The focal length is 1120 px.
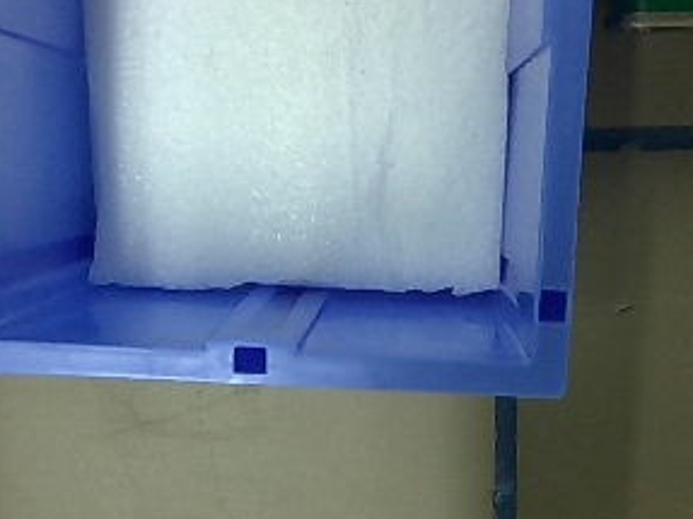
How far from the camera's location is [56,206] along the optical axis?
0.432m

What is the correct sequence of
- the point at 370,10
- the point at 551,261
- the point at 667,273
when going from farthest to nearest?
the point at 667,273
the point at 370,10
the point at 551,261

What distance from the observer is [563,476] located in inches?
19.55

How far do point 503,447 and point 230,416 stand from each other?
12.4 centimetres

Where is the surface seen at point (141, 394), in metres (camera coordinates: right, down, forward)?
(-0.092, 0.061, 0.503)

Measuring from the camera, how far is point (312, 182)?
0.453 metres

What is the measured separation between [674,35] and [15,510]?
1.181 feet

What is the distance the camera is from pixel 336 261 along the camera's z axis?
0.456m

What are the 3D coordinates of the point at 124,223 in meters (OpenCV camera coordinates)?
(-0.089, -0.014, 0.457)

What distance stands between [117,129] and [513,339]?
18.1 centimetres

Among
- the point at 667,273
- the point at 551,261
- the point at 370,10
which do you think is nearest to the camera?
the point at 551,261

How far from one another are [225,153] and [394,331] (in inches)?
4.23

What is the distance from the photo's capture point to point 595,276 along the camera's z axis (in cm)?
48.6

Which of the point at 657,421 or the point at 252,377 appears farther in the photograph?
the point at 657,421

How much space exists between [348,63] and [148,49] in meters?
0.079

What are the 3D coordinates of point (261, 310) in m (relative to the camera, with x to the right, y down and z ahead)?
(-0.032, 0.020, 0.430)

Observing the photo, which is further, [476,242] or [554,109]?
[476,242]

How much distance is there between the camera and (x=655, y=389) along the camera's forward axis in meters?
0.490

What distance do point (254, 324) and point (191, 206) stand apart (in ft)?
0.253

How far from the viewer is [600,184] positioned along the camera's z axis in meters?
0.482

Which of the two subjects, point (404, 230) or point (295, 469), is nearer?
point (404, 230)

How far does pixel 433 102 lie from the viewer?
1.466 ft

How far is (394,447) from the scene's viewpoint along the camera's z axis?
0.499m
